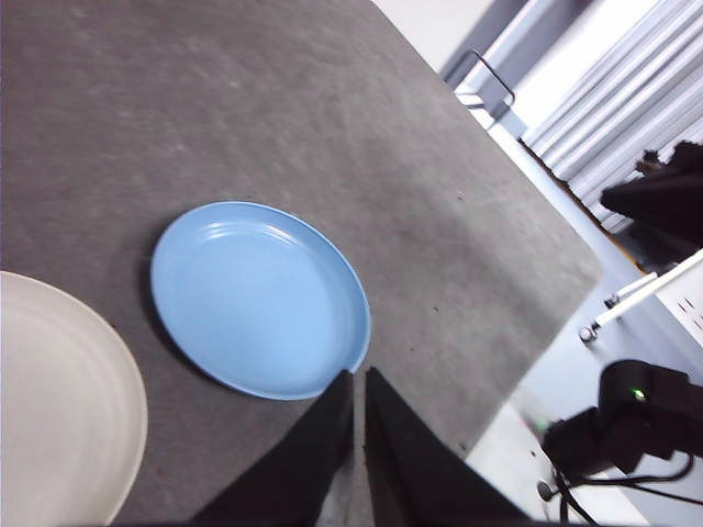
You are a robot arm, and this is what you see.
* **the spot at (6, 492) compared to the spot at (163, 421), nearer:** the spot at (6, 492)
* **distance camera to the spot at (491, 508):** 7 cm
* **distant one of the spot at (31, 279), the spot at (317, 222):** the spot at (317, 222)
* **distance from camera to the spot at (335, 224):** 58 cm
